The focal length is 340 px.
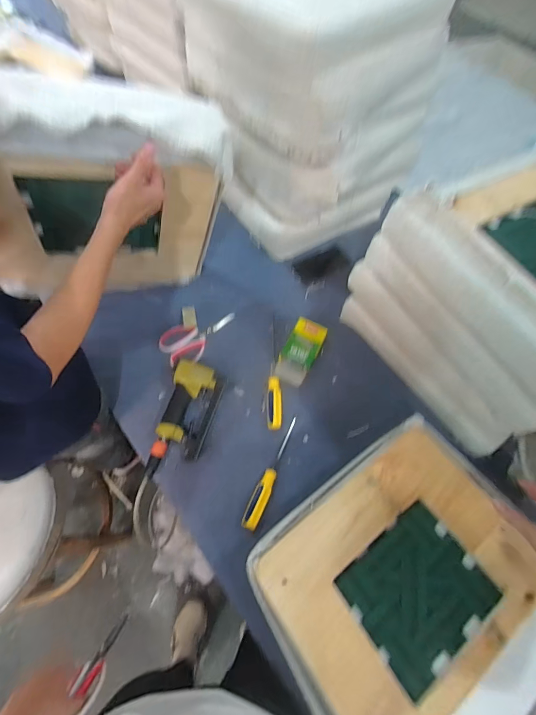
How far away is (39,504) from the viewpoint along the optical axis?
75.0cm

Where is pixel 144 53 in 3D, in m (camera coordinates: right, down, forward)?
(-0.410, -1.011, 1.141)

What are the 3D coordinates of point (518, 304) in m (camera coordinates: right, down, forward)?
(0.396, -0.083, 0.541)

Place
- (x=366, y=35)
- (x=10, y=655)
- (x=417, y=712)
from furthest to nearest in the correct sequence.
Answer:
(x=10, y=655), (x=366, y=35), (x=417, y=712)

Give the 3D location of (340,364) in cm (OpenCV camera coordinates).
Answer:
(17.7, 1.7, 84.3)

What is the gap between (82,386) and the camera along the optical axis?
0.68m

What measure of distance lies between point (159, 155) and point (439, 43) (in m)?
0.77

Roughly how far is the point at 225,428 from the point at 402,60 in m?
0.90

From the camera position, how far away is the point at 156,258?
2.713 feet

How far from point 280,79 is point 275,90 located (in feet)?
0.07

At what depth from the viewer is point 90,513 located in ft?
4.59

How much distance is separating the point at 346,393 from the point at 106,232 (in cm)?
59.8

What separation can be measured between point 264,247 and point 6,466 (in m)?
0.78

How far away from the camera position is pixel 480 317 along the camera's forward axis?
570mm

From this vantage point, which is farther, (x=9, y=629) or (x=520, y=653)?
(x=9, y=629)

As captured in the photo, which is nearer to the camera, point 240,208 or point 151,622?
point 240,208

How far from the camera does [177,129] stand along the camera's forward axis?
0.54m

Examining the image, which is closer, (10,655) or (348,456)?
(348,456)

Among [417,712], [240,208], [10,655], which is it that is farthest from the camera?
[10,655]

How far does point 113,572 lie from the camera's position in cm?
133.6

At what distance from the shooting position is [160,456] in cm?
72.8

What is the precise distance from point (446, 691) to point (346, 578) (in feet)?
0.69

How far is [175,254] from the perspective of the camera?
2.757 ft
